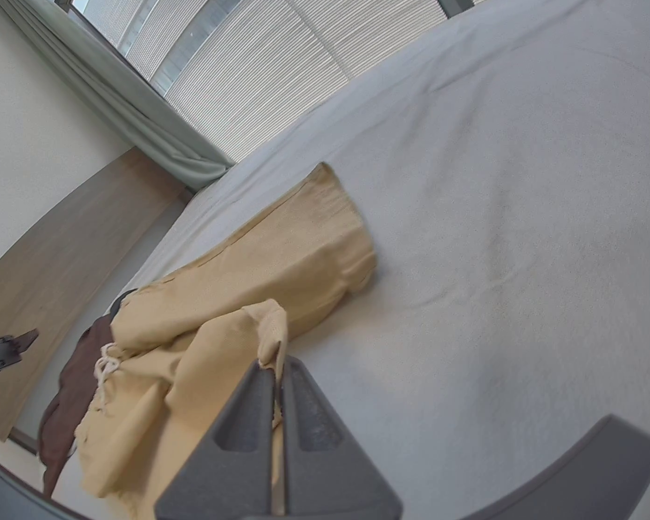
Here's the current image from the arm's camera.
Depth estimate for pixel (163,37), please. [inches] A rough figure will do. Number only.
27
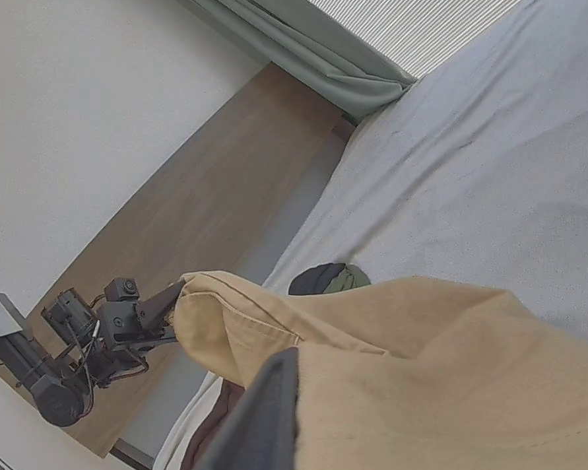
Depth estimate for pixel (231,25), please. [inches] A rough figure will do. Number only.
47
